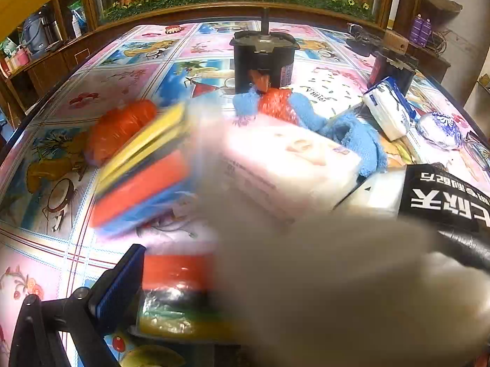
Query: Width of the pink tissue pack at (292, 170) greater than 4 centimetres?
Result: yes
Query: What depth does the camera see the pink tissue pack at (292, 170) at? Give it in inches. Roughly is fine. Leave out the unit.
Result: 4
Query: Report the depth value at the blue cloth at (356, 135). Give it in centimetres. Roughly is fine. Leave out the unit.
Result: 12
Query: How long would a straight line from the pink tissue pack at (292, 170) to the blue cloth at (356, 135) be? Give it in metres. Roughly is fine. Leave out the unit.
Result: 0.06
